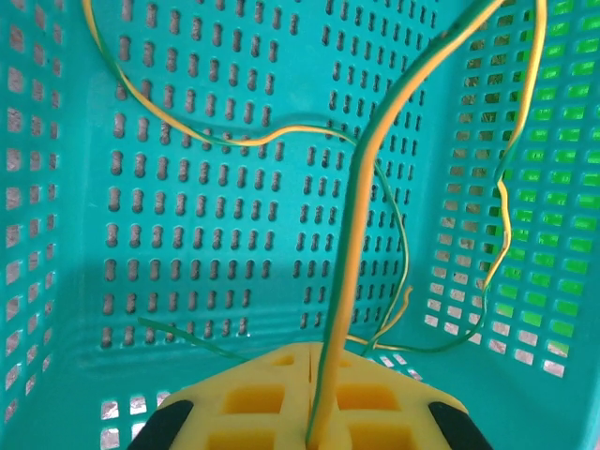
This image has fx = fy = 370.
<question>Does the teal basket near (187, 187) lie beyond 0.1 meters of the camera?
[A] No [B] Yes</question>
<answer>[B] Yes</answer>
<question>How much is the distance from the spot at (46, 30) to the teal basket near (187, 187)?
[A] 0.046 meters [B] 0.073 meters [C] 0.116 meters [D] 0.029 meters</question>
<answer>[B] 0.073 meters</answer>
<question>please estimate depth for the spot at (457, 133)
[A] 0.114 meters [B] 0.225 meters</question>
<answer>[B] 0.225 meters</answer>
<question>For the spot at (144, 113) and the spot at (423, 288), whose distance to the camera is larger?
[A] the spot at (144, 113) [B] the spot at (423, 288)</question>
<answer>[B] the spot at (423, 288)</answer>
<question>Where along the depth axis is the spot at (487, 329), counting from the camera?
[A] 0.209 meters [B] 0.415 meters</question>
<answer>[A] 0.209 meters</answer>
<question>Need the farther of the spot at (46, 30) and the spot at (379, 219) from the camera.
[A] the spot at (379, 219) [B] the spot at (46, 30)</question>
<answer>[A] the spot at (379, 219)</answer>
